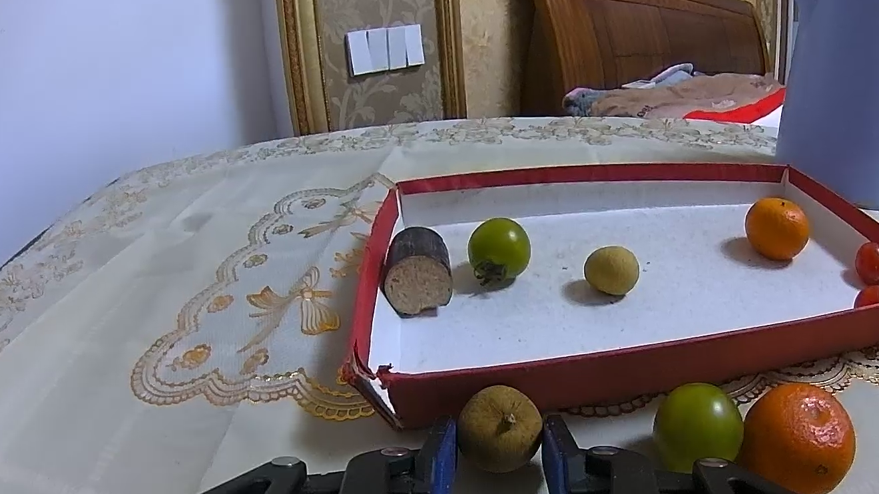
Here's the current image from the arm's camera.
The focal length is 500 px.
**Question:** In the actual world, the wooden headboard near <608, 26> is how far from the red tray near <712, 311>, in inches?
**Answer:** Around 51.3 in, point to point.

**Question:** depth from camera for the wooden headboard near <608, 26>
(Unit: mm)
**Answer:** About 1244 mm from the camera.

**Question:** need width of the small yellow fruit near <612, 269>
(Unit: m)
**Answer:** Close to 0.028 m.

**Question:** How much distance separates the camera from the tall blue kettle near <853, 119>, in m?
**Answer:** Roughly 0.354 m from the viewpoint.

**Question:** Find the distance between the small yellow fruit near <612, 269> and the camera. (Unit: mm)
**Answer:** Its depth is about 249 mm.

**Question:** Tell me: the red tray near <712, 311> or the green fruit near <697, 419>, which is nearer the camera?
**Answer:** the green fruit

